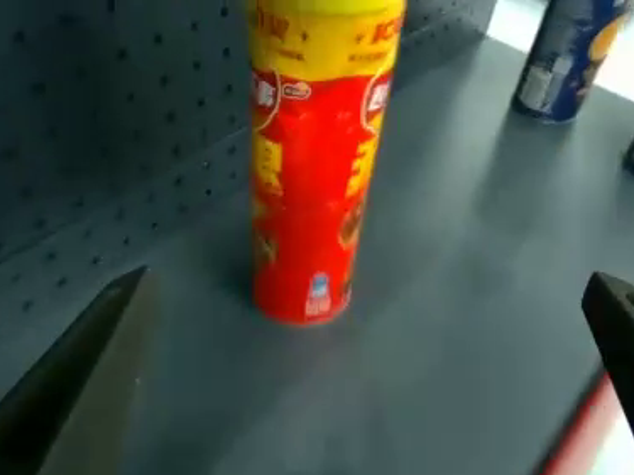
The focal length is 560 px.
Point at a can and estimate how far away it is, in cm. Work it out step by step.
Location: (560, 83)
Edges: (537, 37), (597, 68)
Size in pixels = sqrt((597 - 537)^2 + (68 - 37)^2) = 68 px
Real size: about 6.0 cm
Distance = focal length * real size / size in pixels = 560 * 6.0 / 68 = 49.4 cm
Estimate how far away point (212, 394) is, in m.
0.326
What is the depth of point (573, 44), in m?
0.467
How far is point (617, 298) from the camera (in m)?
0.112
